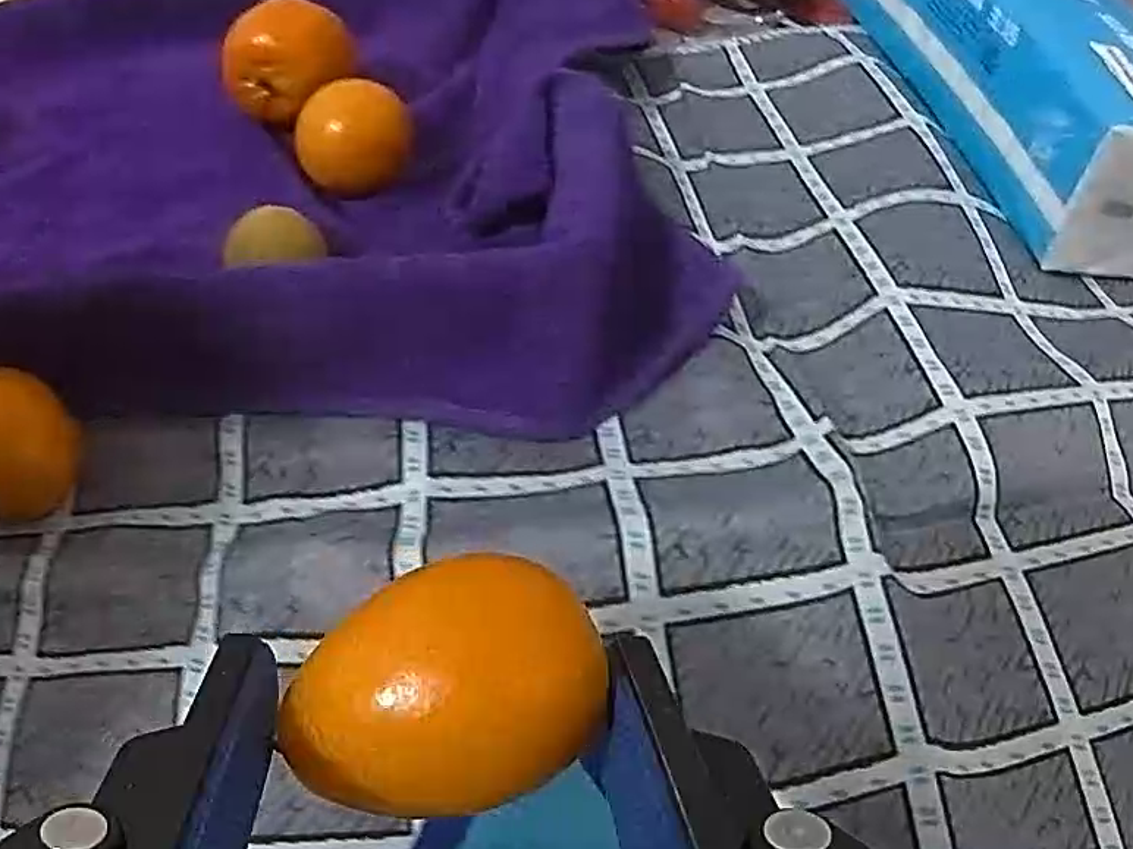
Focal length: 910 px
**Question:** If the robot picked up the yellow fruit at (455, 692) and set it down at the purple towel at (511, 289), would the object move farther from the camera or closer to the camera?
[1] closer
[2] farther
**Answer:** 2

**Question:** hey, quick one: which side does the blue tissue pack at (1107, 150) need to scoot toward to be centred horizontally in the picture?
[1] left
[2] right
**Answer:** 1

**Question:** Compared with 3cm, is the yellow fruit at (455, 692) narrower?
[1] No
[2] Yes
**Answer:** 1

